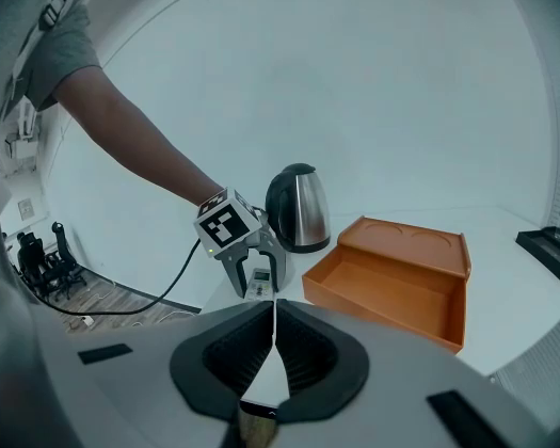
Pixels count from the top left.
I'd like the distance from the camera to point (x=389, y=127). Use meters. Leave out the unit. 0.48
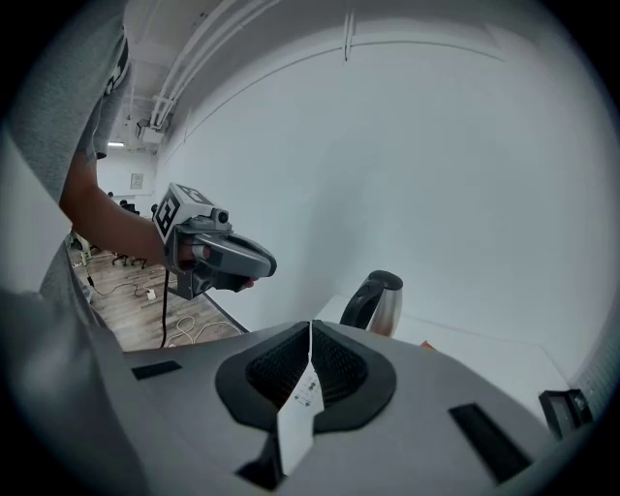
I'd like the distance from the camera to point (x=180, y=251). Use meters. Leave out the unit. 0.15
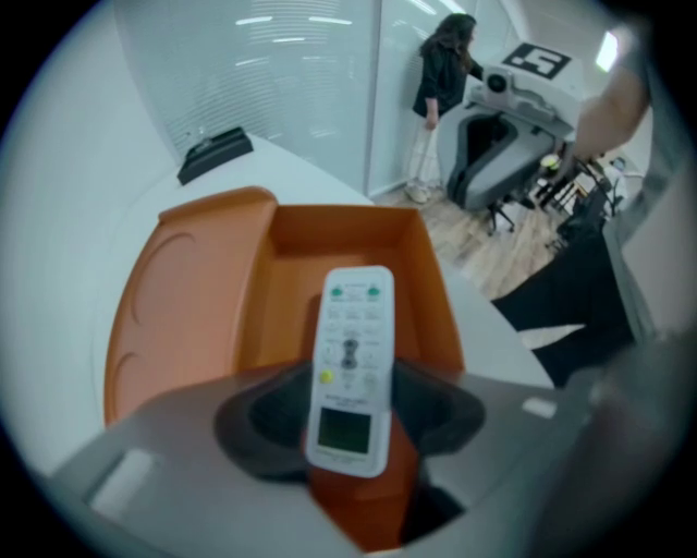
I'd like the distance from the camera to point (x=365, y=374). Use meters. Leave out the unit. 0.08
